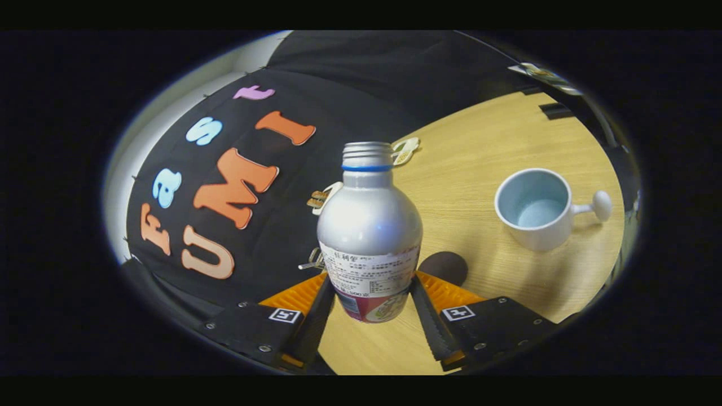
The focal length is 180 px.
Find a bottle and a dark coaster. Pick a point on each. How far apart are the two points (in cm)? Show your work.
Bottle: pixel (369, 230), depth ~ 8.4 cm
Dark coaster: pixel (444, 265), depth ~ 23.0 cm
Gap in the image plane ~ 13.4 cm
Depth gap = 23.0 - 8.4 = 14.6 cm
Straight-line distance = sqrt(gap in the image plane**2 + depth gap**2) = sqrt(13.4**2 + 14.6**2) = 19.8 cm
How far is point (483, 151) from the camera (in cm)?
26.4
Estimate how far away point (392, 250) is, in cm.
8.6
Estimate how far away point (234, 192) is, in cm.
55.9
